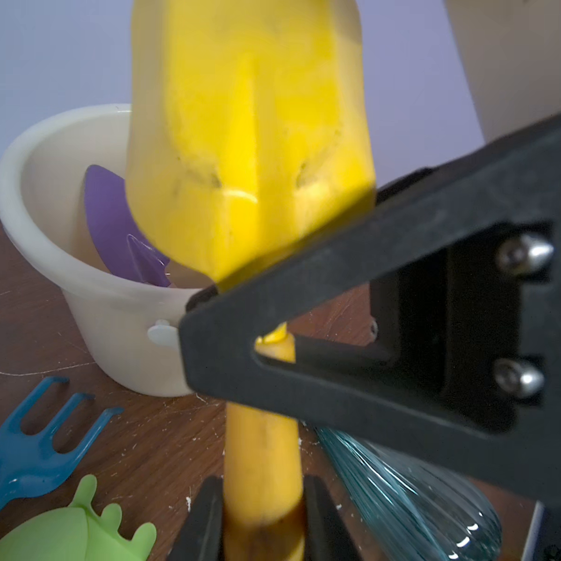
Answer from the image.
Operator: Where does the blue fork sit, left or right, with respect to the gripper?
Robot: left
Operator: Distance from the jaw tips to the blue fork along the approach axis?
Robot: around 0.108 meters
